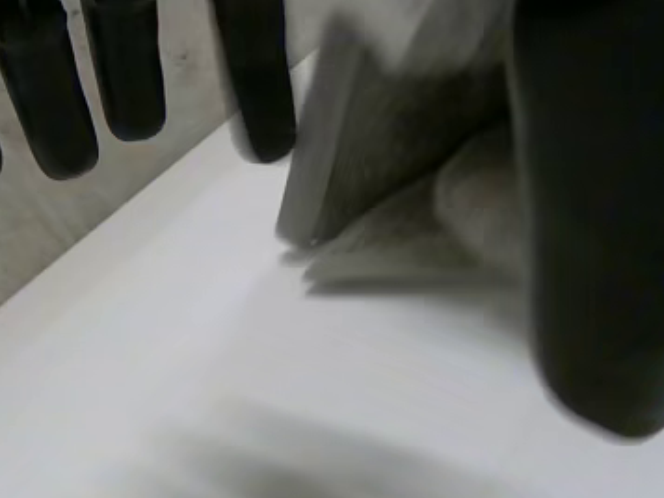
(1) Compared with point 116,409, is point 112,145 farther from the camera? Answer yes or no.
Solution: Yes
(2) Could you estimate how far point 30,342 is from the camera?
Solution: 503 mm
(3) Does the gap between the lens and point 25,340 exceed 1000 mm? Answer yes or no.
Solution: No
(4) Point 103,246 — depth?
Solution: 614 mm
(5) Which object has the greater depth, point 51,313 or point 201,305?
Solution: Point 51,313
